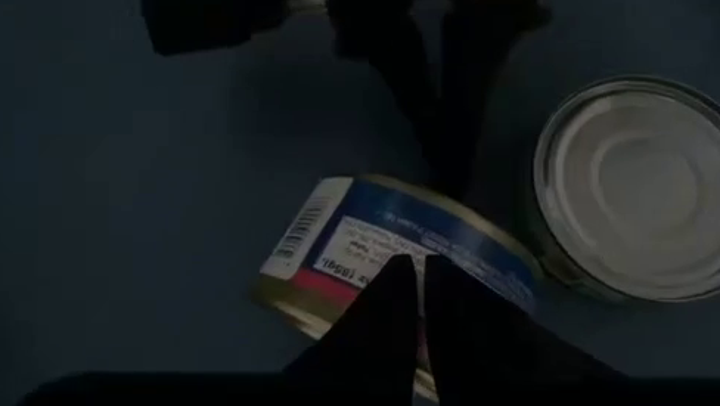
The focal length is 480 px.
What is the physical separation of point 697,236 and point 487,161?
0.271 feet

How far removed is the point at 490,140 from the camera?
0.213 m

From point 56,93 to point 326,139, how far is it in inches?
5.21

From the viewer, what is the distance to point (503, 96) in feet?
0.716

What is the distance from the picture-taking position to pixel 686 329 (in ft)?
0.615

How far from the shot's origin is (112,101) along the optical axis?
22.6 centimetres

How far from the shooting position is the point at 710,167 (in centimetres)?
17.1

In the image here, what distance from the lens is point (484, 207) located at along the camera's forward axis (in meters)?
0.204

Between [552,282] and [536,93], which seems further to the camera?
[536,93]

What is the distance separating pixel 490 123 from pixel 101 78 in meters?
0.185

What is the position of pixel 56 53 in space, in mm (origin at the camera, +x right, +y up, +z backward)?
(-149, 73, -235)

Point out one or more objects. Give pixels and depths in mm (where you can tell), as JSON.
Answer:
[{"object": "upright can", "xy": [652, 188], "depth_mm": 172}, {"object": "tipped can", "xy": [366, 235]}]

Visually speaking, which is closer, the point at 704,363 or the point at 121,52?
the point at 704,363

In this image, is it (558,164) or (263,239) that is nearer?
(558,164)

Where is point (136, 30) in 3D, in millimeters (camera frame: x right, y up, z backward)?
(-111, 86, -237)

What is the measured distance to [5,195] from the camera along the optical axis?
21.5 centimetres

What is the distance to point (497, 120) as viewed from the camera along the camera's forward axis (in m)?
0.215
